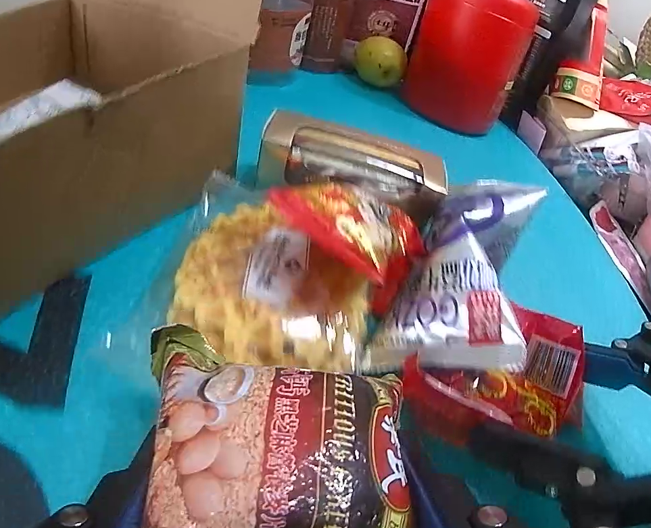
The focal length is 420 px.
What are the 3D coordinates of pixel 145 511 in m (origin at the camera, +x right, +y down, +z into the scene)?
(-0.038, 0.052, 0.070)

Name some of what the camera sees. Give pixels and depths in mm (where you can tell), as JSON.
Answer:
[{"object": "red canister", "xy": [470, 50], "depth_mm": 315}, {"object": "gold window box", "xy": [354, 158]}, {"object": "green fruit", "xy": [378, 61], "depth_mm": 374}, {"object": "open cardboard box", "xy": [23, 138], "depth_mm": 106}]

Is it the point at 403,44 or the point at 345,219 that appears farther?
the point at 403,44

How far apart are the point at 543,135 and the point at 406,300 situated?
33.8 cm

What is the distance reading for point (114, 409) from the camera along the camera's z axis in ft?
0.445

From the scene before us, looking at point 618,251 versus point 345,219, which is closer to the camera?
point 345,219

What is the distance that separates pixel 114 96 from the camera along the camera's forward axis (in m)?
0.129

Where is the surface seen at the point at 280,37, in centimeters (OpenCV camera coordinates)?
(-3.3, -19.5, 31.5)

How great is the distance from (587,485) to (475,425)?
0.048m

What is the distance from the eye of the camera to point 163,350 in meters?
0.114

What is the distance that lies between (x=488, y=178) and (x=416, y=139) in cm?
6.8

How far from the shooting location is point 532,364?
0.547ft

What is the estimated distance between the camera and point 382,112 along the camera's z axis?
1.192ft

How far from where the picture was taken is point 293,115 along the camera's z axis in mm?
222

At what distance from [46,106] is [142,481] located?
224mm

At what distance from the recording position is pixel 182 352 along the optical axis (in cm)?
11.0

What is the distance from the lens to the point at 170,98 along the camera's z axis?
0.154 meters

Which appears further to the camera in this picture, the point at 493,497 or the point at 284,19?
the point at 284,19
